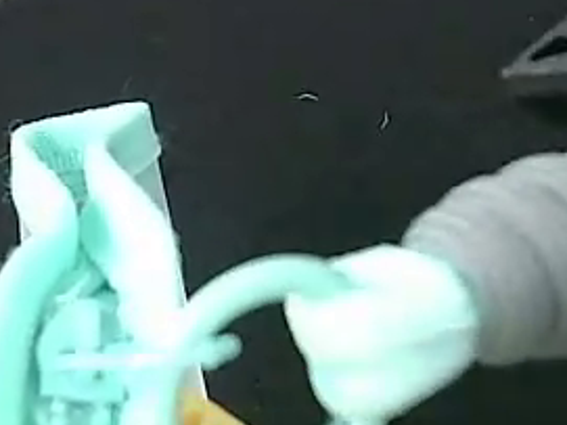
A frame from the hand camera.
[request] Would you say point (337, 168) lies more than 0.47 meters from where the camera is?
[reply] no
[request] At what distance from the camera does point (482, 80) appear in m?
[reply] about 0.362 meters
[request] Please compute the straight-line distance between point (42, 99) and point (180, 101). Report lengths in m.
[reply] about 0.058 meters
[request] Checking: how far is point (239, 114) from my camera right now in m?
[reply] about 0.365 meters
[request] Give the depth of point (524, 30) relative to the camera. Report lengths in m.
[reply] about 0.372 meters
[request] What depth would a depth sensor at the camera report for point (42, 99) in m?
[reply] about 0.378 meters
